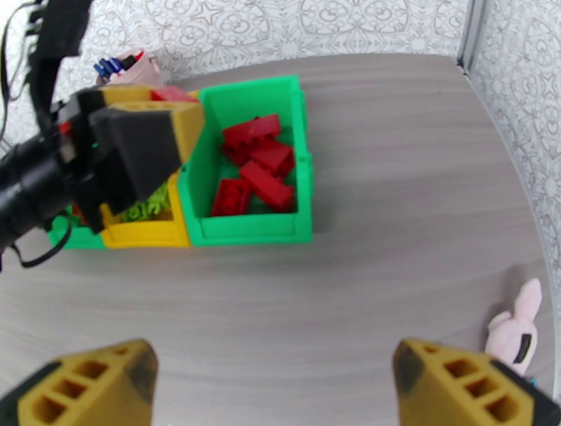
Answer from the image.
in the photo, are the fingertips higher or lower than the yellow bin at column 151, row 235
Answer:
In the photo, the fingertips appear lower than the yellow bin at column 151, row 235.
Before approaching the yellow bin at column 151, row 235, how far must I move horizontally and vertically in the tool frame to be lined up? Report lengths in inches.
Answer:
Shift 5.3in to the left and 2.6in down.
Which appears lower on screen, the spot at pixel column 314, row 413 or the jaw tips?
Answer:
The spot at pixel column 314, row 413 is lower in the 2D image.
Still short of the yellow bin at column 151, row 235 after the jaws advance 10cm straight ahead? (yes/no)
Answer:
Yes
